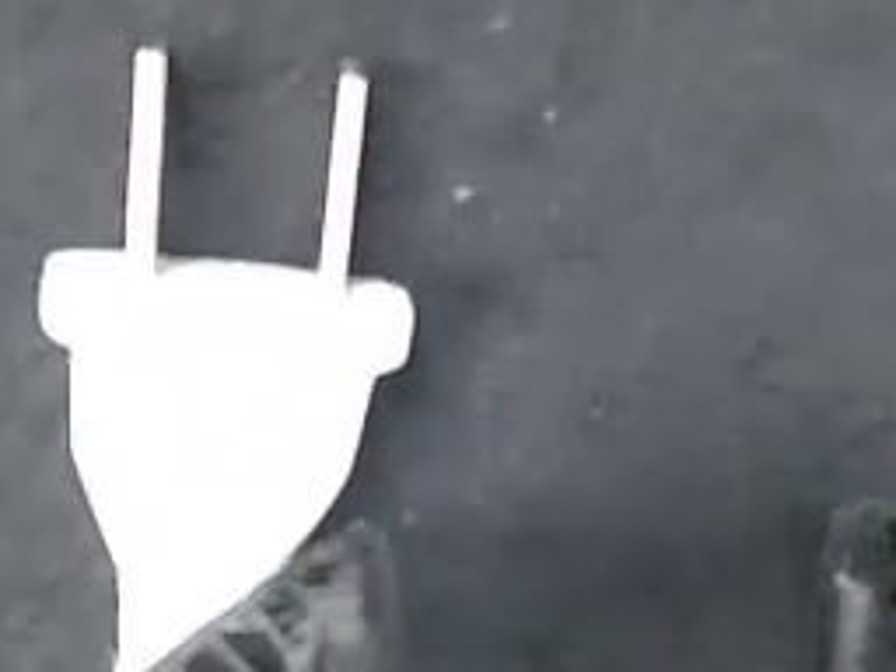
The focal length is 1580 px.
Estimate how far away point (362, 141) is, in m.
0.11
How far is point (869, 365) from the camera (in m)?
0.12
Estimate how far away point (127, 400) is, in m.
0.11
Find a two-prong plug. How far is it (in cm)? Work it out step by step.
Pixel: (215, 376)
Endpoints: (69, 378), (412, 306)
Size in pixels = √((412 - 69)² + (378 - 306)²) = 350 px
Real size ≈ 2.4 cm
Depth = focal length × real size / size in pixels = 1580 × 2.4 / 350 = 10.8 cm
